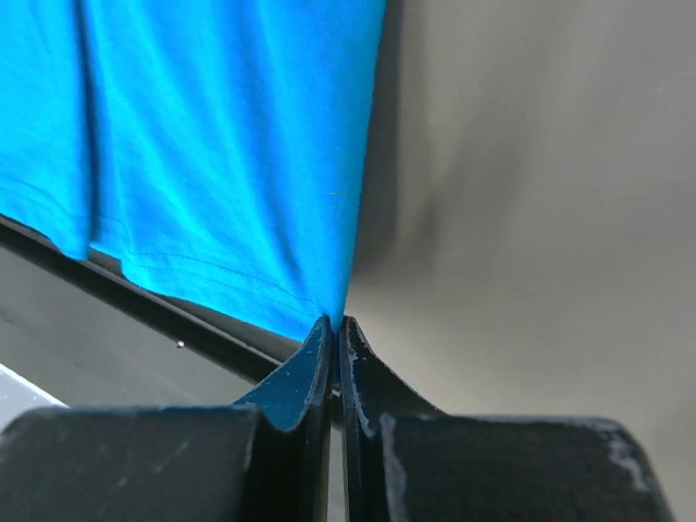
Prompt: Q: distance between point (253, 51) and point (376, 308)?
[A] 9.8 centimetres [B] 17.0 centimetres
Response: A

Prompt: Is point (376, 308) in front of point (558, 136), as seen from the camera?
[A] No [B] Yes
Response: A

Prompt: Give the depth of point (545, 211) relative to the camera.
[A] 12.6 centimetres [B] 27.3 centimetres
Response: A

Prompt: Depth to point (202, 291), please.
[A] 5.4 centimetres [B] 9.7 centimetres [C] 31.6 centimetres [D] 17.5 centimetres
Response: D

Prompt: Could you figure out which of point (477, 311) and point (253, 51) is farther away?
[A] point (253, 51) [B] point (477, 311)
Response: B

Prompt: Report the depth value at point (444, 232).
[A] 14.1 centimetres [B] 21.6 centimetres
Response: A

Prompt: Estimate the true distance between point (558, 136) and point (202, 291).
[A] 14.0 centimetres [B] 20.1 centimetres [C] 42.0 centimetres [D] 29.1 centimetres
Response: A

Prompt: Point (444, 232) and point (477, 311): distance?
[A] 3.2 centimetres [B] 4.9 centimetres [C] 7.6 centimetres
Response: A

